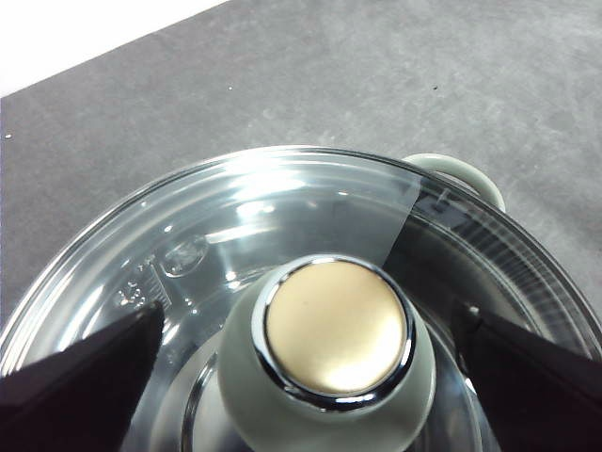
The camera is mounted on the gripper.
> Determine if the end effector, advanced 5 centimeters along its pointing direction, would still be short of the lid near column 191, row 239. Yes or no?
Yes
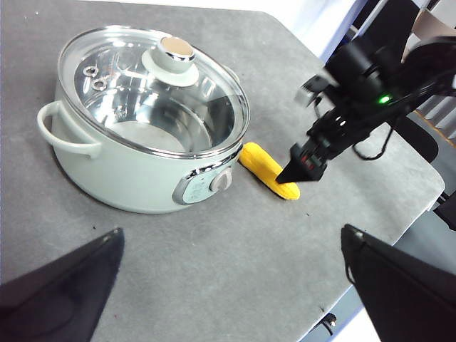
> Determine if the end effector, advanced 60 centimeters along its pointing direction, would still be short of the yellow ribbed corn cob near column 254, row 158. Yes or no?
No
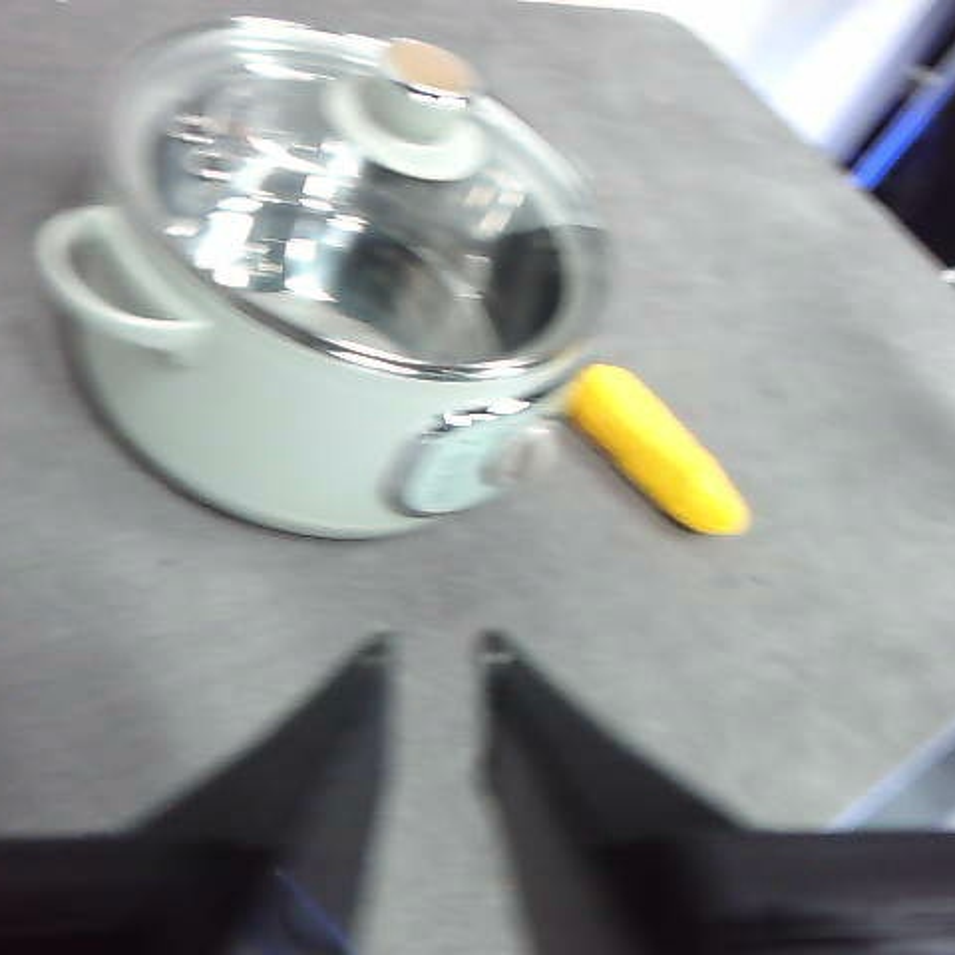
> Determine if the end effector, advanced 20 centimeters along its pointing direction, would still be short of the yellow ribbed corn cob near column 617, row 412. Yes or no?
Yes
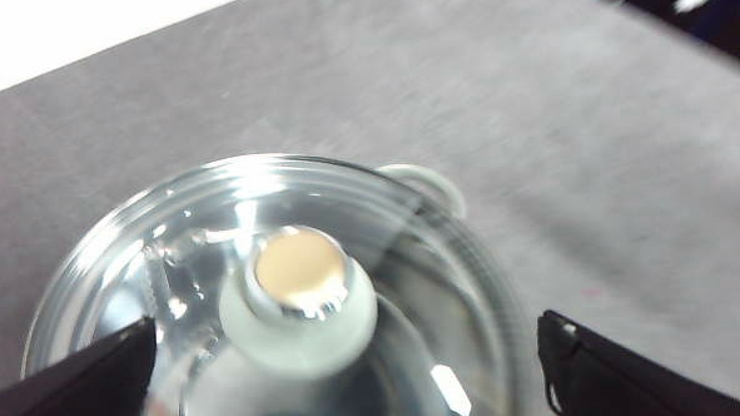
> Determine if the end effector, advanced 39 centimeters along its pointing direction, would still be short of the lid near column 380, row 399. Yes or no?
No
